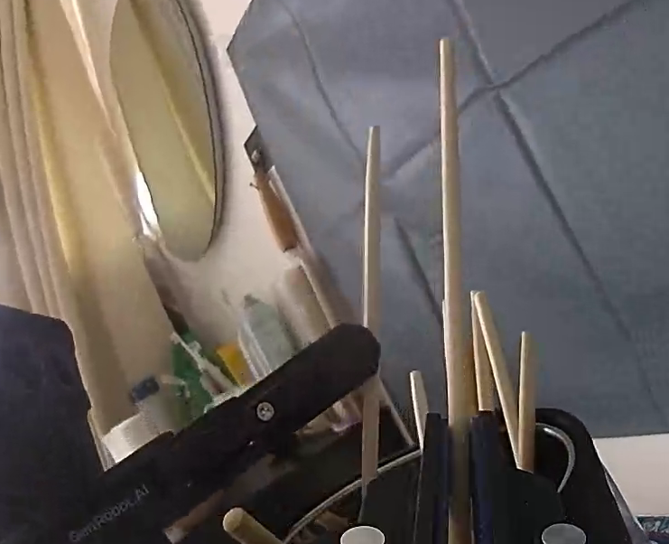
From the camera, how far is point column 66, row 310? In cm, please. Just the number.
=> 108.7
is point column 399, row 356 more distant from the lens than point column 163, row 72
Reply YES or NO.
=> NO
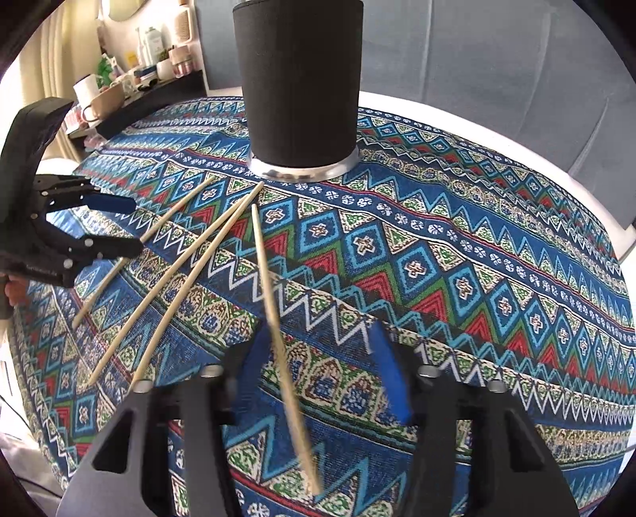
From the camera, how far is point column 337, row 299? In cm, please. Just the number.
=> 13.9
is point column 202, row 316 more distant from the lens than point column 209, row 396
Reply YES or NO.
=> YES
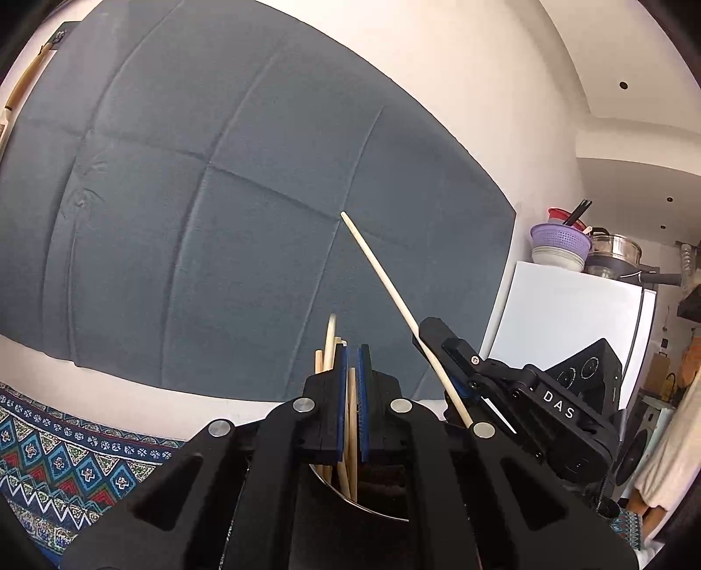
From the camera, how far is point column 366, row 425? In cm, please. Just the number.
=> 7.3
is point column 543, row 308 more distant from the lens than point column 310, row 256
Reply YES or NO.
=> YES
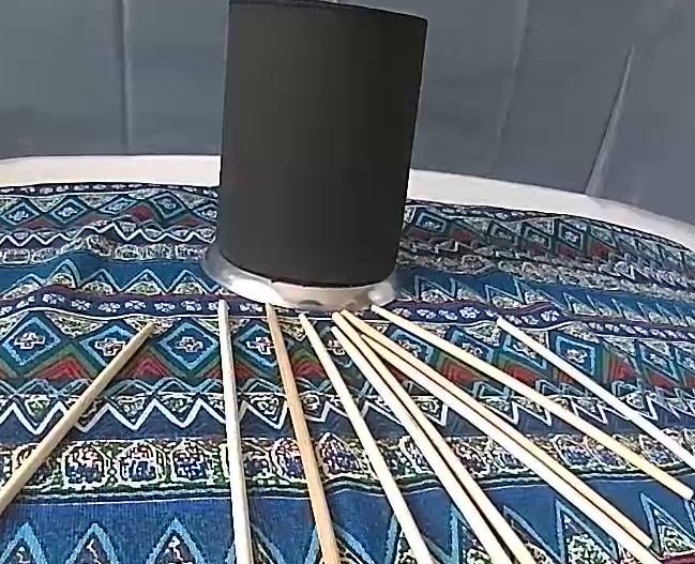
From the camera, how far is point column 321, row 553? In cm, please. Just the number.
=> 19.3
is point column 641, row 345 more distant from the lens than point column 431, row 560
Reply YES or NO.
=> YES
